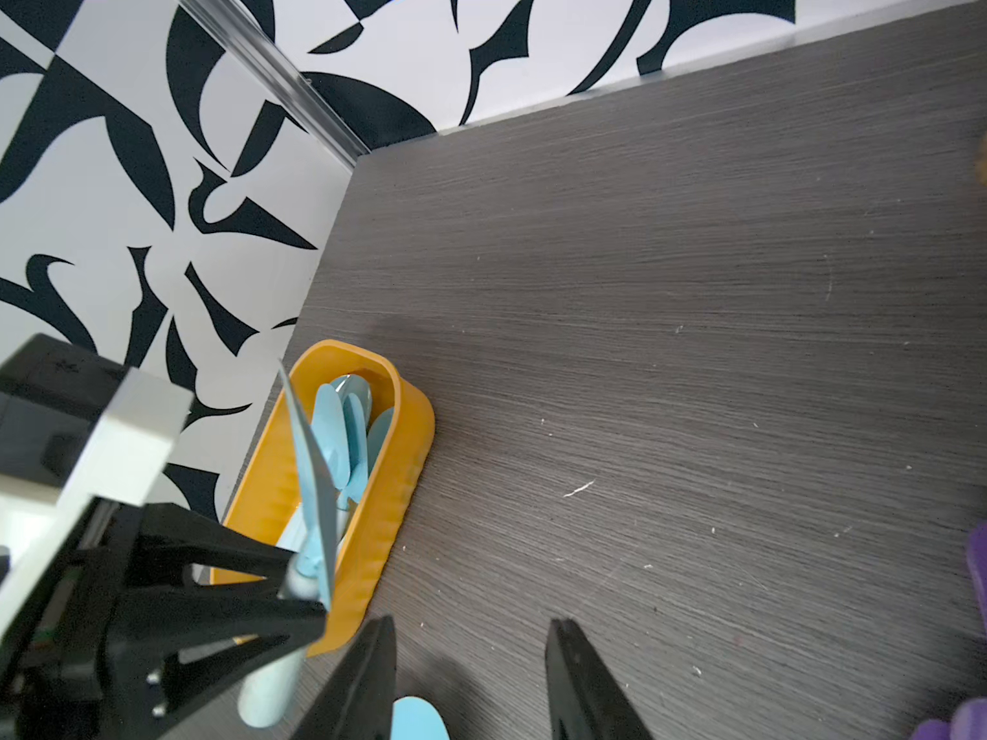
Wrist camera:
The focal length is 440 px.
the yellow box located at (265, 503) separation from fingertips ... 0.389 m
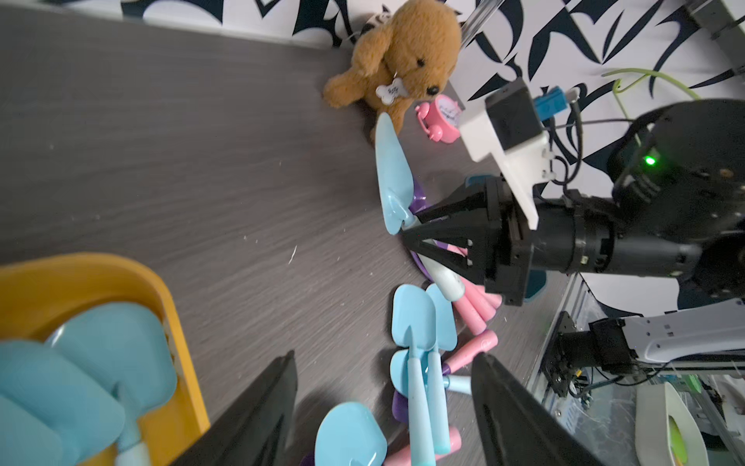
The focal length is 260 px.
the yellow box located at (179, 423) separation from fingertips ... 0.213 m
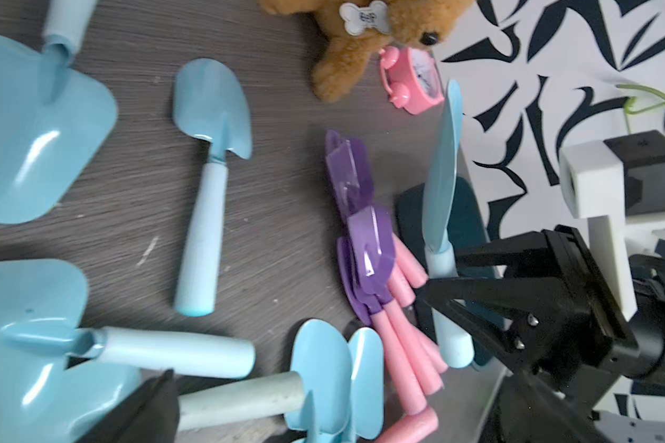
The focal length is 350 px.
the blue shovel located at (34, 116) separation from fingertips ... 0.203 m
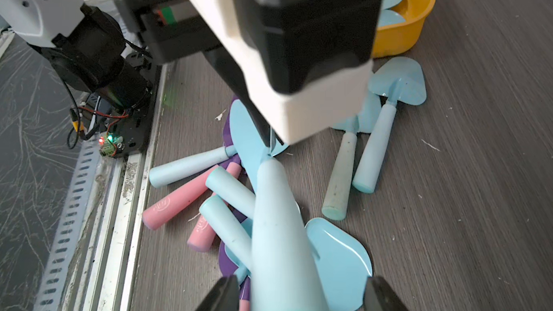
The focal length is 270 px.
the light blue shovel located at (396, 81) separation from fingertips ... 0.292 m
